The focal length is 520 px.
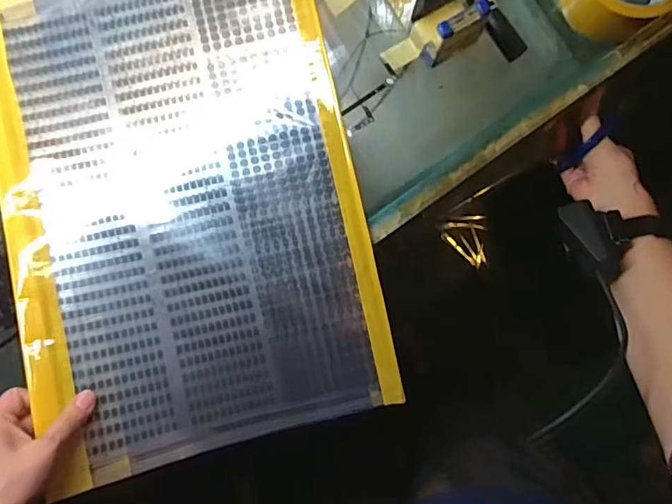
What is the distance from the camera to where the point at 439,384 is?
1.34 metres

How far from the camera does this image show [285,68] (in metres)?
0.49

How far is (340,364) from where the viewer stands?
500 millimetres

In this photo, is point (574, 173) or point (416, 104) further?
point (416, 104)

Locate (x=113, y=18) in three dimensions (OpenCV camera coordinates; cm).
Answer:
(-21.0, -22.2, 50.3)

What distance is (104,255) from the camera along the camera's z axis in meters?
0.50

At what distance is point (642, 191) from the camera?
465mm

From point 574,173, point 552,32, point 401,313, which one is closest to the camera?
point 574,173

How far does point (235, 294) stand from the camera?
50.4 cm

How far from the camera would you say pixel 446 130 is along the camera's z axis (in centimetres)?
66.1

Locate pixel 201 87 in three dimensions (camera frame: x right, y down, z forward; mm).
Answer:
(-127, -155, 498)

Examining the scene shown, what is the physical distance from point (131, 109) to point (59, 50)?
88mm

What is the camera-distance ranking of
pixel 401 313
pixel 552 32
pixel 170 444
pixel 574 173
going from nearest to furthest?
1. pixel 170 444
2. pixel 574 173
3. pixel 552 32
4. pixel 401 313

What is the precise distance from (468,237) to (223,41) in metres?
0.93

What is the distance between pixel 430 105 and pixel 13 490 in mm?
572

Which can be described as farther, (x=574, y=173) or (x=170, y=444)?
(x=574, y=173)

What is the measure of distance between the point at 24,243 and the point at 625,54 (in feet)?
1.97

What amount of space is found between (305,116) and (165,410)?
0.31m

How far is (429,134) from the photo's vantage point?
661 millimetres

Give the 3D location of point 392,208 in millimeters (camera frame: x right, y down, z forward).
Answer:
(55, -42, 500)

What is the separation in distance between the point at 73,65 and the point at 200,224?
0.19 meters

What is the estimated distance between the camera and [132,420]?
485 millimetres

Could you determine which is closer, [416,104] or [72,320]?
[72,320]
